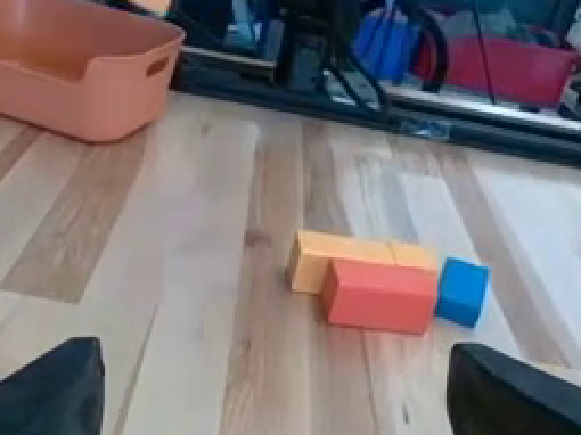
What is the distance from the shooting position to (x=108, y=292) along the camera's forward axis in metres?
0.420

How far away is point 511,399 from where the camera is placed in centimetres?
9.1

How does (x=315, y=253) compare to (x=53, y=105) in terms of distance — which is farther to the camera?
(x=53, y=105)

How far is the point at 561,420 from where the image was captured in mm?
82

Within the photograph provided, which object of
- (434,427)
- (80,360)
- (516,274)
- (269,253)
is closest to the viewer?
(80,360)

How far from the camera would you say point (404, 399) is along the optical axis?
15.69 inches

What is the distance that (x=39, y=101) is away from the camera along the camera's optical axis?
1.928ft

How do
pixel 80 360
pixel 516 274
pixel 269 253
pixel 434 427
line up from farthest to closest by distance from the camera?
pixel 516 274 > pixel 269 253 > pixel 434 427 > pixel 80 360

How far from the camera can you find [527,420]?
87mm

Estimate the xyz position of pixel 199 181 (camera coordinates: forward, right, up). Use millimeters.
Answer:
(587, -74, 29)

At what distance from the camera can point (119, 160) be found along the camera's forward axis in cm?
58.3

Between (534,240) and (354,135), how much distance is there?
8.56 inches

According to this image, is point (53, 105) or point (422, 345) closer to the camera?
point (422, 345)

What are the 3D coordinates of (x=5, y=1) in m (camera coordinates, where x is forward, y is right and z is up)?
(0.706, -0.280, 0.213)

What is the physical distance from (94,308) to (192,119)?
0.333 metres

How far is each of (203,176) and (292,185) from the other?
0.076m

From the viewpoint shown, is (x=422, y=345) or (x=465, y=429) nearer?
(x=465, y=429)

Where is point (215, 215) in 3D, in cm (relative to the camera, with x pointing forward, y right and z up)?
(54.1, -5.6, 0.1)

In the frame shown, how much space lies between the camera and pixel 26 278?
0.412 meters

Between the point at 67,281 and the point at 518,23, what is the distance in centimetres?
327.1

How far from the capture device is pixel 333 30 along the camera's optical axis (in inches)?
29.67

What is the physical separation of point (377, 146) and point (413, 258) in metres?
0.287

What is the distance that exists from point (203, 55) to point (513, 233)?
0.401 meters
